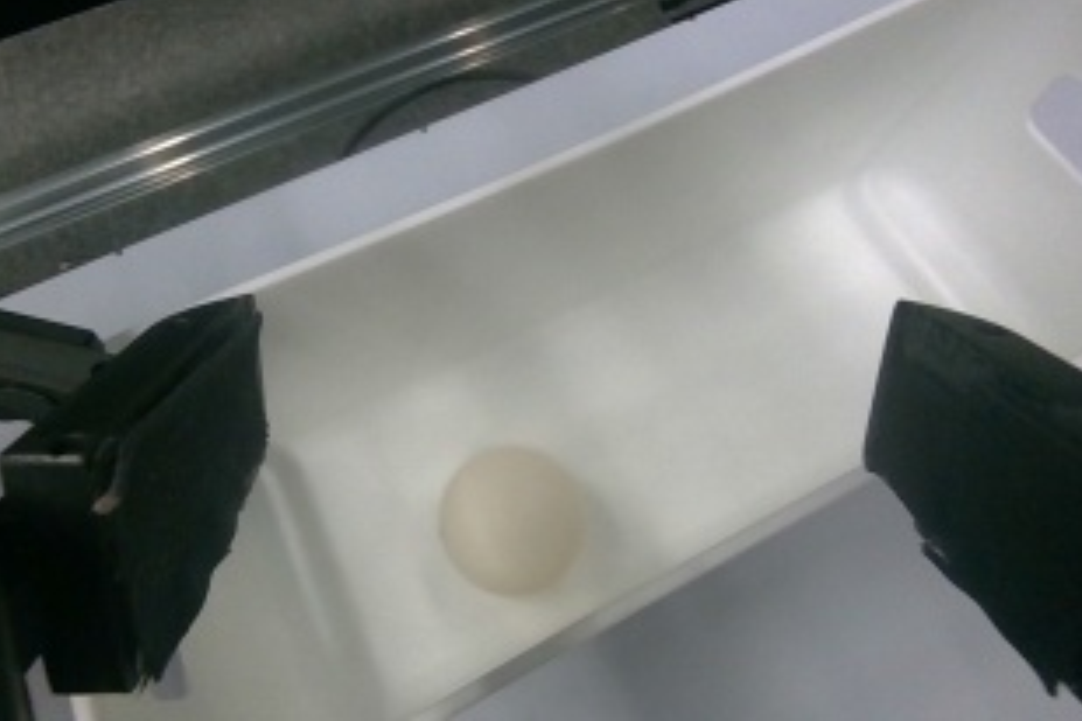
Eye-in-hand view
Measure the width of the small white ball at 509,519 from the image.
~1.8 inches
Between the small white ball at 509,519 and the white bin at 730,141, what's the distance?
~5.1 inches
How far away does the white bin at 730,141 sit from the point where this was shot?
~8.2 inches
